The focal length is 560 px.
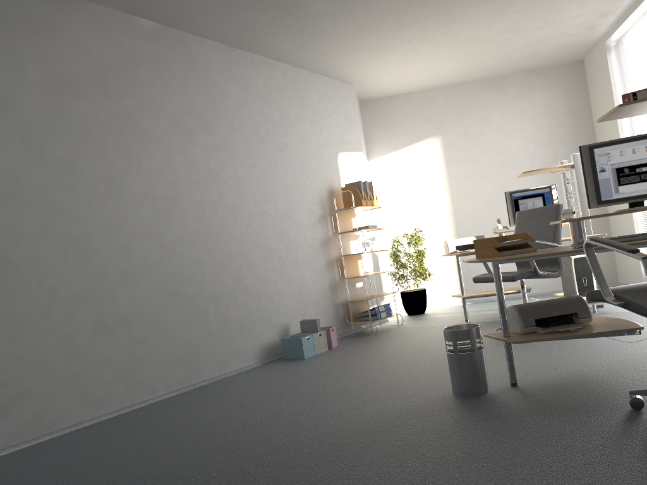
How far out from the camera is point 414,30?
18.3 ft

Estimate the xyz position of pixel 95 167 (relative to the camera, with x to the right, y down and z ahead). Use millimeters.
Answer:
(-1626, -539, 4001)

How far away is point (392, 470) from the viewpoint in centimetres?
219

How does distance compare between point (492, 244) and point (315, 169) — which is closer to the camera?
point (492, 244)

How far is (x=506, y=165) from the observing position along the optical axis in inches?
297

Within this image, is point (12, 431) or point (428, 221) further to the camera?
point (428, 221)

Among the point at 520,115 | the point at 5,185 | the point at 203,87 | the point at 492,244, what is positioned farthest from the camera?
the point at 520,115

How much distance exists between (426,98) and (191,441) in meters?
6.01

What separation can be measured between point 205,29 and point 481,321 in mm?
3874

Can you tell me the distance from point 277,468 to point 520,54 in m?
6.04

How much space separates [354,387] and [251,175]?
2.45 meters

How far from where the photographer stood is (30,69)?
3705 millimetres

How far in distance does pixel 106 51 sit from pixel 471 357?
339 centimetres

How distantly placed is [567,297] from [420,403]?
111 cm

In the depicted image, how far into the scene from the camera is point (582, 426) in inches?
93.5

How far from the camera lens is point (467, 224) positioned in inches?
299

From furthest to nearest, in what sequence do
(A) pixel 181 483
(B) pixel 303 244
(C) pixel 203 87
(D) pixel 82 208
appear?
(B) pixel 303 244 → (C) pixel 203 87 → (D) pixel 82 208 → (A) pixel 181 483

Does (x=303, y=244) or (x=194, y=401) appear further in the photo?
(x=303, y=244)

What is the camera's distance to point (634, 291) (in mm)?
2381

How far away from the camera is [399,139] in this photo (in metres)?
7.76

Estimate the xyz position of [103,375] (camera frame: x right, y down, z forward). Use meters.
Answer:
(-1.51, 0.91, 3.83)

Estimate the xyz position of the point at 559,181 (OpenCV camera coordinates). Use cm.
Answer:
(313, -81, 742)

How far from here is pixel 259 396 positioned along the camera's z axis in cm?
381
